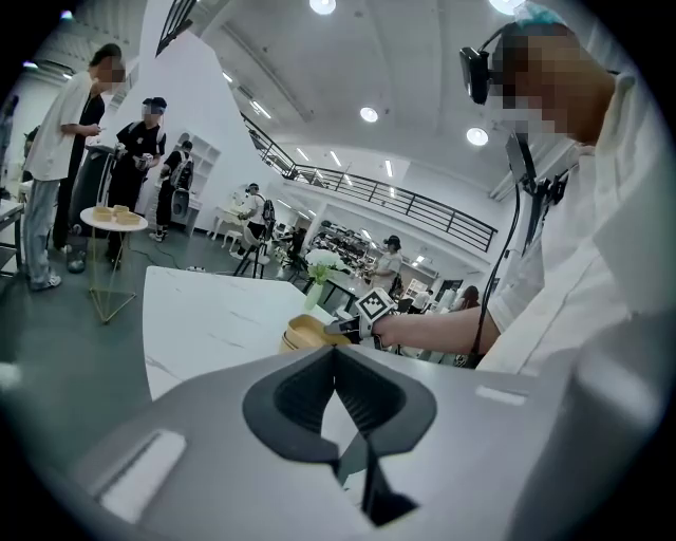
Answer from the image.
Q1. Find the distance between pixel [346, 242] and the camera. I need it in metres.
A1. 4.60 meters

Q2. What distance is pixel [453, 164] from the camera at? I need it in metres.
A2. 3.30 meters

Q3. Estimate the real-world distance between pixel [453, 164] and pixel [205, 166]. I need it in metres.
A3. 5.96 meters

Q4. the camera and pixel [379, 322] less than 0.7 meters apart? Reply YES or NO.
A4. YES

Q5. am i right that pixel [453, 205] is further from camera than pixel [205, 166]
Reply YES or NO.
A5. YES

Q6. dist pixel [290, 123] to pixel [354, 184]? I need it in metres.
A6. 3.28 meters

